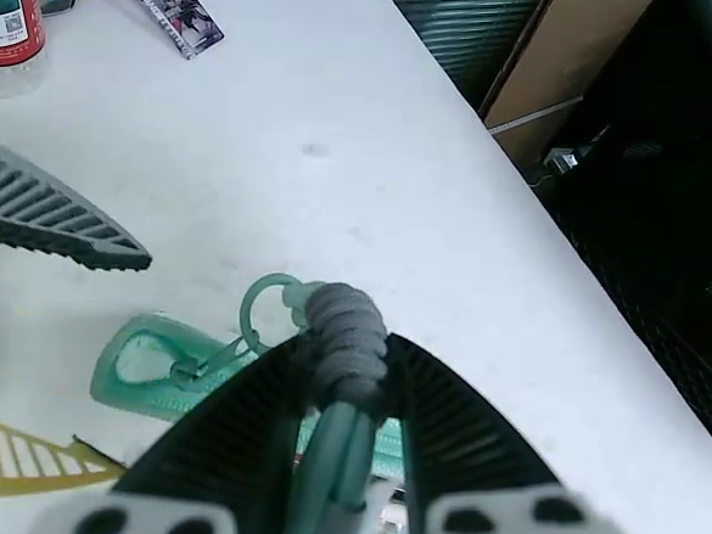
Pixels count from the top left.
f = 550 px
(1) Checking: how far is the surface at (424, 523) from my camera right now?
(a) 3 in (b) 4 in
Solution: a
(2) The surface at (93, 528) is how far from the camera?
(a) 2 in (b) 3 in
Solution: b
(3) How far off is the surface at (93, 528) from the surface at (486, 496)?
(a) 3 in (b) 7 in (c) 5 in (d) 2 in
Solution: d
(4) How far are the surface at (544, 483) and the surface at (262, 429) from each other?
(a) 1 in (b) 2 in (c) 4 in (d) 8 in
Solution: b
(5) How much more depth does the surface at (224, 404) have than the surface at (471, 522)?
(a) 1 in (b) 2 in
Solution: a
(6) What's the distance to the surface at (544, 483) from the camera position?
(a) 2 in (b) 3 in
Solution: b
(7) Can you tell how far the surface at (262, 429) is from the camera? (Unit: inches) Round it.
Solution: 4 in
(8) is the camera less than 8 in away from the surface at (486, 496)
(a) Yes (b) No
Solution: a
